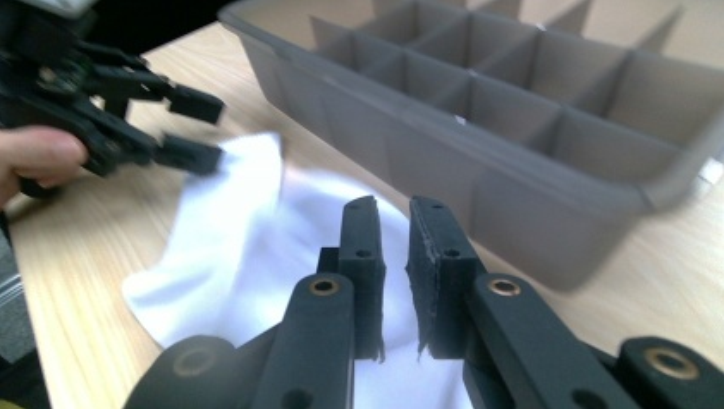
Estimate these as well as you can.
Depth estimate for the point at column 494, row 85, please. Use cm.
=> approx. 21.9 cm
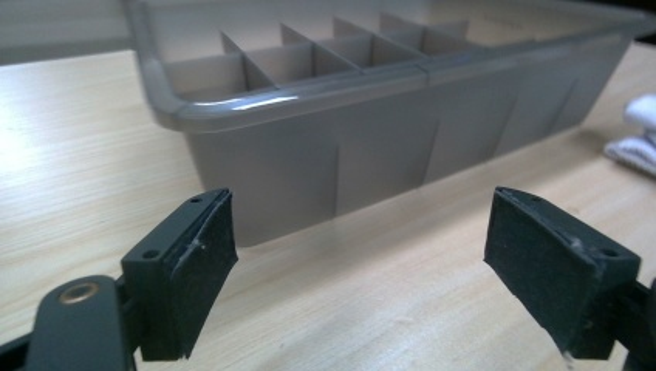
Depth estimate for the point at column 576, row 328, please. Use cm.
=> approx. 6.6 cm
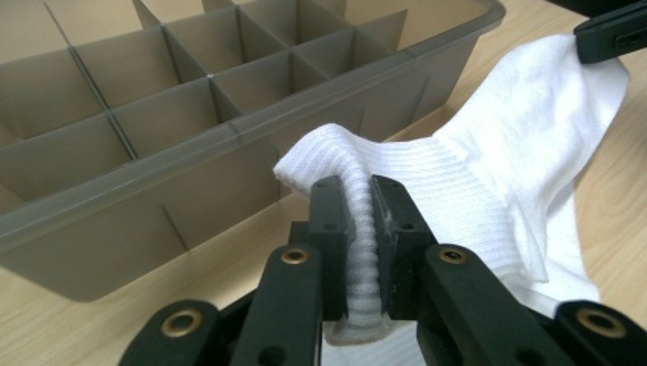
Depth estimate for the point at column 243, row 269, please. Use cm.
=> approx. 17.8 cm
